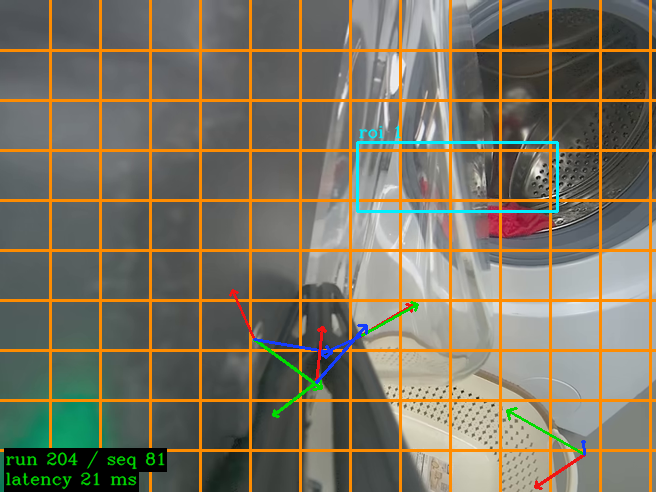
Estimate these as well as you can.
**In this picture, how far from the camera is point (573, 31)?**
Approximately 53.4 cm

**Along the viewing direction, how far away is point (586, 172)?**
Approximately 63.4 cm

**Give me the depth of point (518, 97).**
Approximately 63.7 cm

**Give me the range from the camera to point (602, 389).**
Approximately 51.0 cm

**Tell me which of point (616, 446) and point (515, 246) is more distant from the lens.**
Point (616, 446)

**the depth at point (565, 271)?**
Approximately 45.8 cm

